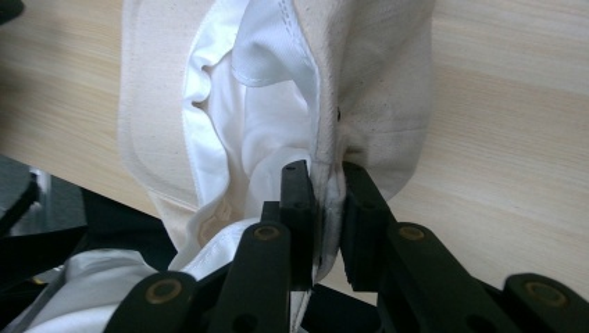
Which is further off, the point at (374, 156) or the point at (563, 181)?
Answer:
The point at (563, 181)
Would you say the point at (541, 81) lies more than 8.6 cm from where the camera is? True or false?
Answer:
True
Report the depth value at the point at (542, 63).
Answer:
17.8 cm
Depth check: which is nearer the camera, the point at (513, 60) or the point at (306, 200)?
Answer:
The point at (306, 200)
